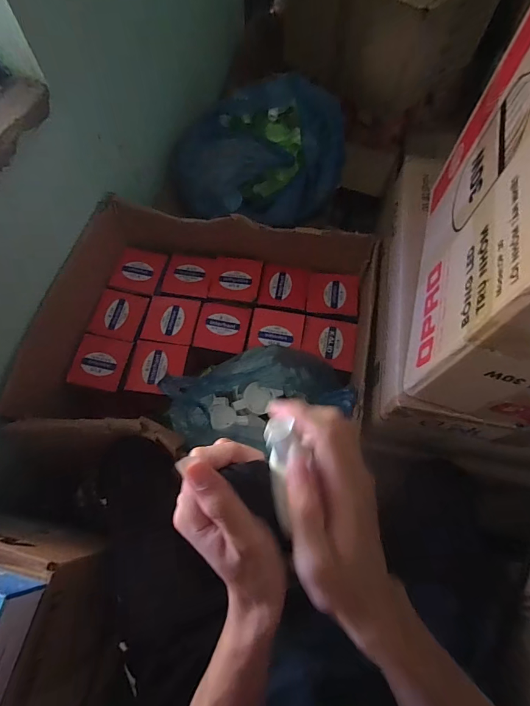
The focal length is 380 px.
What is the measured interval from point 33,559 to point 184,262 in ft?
2.313

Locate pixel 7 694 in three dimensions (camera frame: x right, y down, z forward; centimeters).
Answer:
(-26.8, 35.4, 39.2)

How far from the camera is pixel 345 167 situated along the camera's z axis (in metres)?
1.134

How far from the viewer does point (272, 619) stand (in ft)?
0.846

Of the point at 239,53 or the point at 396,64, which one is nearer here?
the point at 396,64

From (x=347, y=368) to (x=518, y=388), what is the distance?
1.407 feet

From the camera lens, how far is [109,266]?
928 mm

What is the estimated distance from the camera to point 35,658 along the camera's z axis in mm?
428

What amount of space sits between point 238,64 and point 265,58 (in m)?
0.616

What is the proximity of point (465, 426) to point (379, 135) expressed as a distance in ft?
2.983

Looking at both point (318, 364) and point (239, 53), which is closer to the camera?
point (318, 364)

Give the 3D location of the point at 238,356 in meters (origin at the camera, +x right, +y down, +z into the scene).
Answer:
(-0.059, 0.008, 0.817)

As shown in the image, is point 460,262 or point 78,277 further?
point 78,277

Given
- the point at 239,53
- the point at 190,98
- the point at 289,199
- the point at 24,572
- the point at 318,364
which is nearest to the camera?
the point at 24,572

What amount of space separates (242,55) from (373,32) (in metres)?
0.668

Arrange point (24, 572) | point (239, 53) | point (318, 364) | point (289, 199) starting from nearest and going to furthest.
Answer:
point (24, 572)
point (318, 364)
point (289, 199)
point (239, 53)

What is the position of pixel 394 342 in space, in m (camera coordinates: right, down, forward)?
(0.202, -0.018, 0.602)

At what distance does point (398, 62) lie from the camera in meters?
0.959

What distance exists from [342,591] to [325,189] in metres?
0.865

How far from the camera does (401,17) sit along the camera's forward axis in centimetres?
89.5

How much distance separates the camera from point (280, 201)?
0.901 meters

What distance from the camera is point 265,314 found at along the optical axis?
88.1cm

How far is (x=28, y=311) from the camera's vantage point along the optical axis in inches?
26.66
